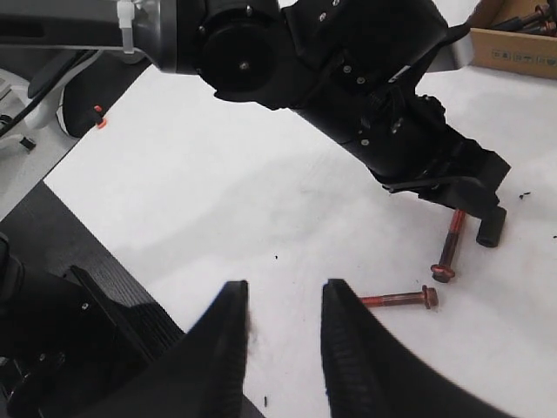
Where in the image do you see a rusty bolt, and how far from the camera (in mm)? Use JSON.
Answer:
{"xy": [448, 245], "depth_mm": 379}

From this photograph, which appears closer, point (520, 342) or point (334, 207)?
point (520, 342)

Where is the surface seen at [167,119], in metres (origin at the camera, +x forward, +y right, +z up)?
(0.639, -0.173, 0.105)

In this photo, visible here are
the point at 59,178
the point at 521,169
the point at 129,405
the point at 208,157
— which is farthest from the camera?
the point at 59,178

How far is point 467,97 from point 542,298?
0.218m

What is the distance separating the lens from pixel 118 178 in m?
0.615

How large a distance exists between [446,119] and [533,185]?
110mm

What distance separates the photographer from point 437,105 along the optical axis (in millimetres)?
303

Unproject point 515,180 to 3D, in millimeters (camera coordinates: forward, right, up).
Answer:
(394, 212, 9)

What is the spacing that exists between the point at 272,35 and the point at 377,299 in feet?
0.809

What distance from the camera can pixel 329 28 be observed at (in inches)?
9.52

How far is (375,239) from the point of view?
41.8cm

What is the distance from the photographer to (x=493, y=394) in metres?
0.321

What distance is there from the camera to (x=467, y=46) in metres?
0.292

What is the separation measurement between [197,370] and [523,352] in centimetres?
33.1

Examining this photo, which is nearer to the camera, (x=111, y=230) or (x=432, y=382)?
(x=432, y=382)

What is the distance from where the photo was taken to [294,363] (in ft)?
1.277

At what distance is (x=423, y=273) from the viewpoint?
0.384m
